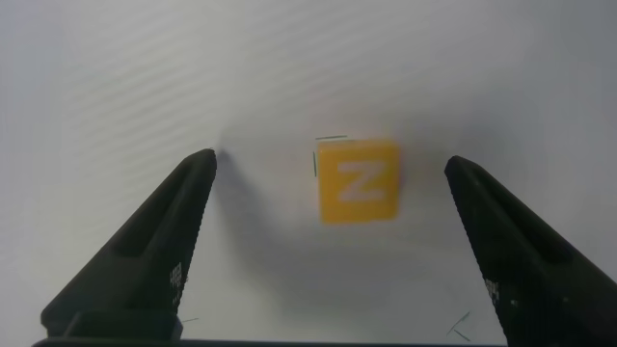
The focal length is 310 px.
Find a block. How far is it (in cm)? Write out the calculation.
Location: (359, 162)
Edges: (318, 181), (398, 181)
Apparent span = 398 - 318 = 80 px
True span ≈ 3.0 cm
Depth = focal length * true span / apparent span = 310 * 3.0 / 80 = 11.6 cm
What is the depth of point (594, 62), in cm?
12.0
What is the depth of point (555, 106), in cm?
12.5
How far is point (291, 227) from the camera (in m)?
0.139
